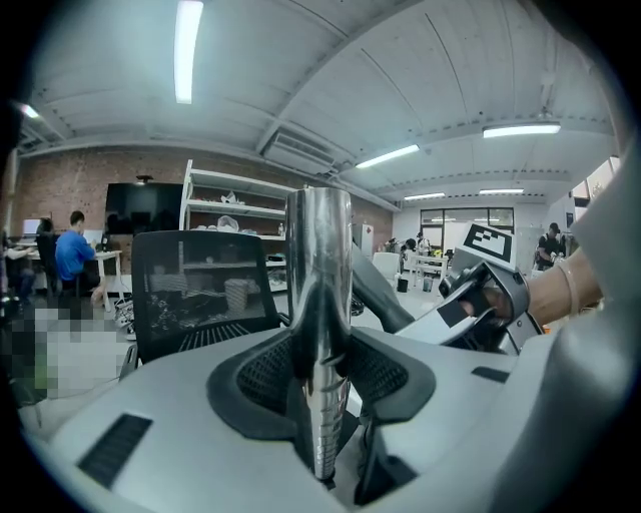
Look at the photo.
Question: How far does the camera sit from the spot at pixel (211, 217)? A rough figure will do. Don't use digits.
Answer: Two hundred twenty-nine centimetres.

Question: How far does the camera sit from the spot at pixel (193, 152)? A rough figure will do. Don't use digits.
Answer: One hundred ninety-eight centimetres.

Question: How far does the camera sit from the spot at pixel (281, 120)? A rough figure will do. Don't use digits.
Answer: One hundred eighty-four centimetres.

